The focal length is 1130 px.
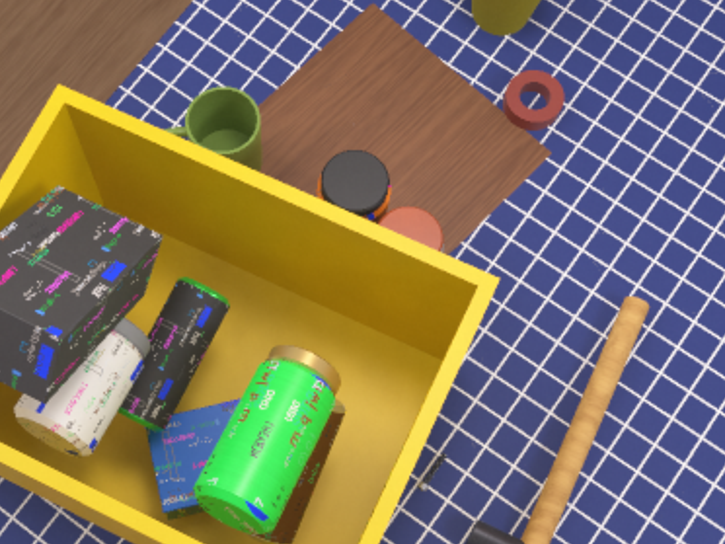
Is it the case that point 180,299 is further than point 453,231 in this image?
No

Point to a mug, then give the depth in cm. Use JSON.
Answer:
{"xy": [225, 125], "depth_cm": 116.6}

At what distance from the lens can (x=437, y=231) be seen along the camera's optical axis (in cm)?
100.5

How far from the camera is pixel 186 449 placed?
3.298 feet

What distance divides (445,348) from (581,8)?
0.43 meters

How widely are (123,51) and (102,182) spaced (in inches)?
38.72

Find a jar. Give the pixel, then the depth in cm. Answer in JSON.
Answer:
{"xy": [267, 439], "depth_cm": 85.4}

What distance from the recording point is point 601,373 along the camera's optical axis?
1087mm

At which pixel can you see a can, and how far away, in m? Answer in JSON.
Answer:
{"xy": [174, 351], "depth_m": 0.972}

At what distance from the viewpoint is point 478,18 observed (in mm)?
1224

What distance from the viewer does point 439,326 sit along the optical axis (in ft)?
3.35

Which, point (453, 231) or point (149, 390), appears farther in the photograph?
point (453, 231)

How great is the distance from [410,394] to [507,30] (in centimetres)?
40.9

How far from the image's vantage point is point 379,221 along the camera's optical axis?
104.2cm

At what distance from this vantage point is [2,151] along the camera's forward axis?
1.91 meters

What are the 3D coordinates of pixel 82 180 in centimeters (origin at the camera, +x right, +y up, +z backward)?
(-26.3, 8.6, -104.8)

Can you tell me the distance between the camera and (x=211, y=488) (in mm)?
836

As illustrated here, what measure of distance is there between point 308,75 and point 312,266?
0.27m

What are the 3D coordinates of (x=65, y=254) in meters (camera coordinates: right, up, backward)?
(-0.231, 0.014, -0.864)
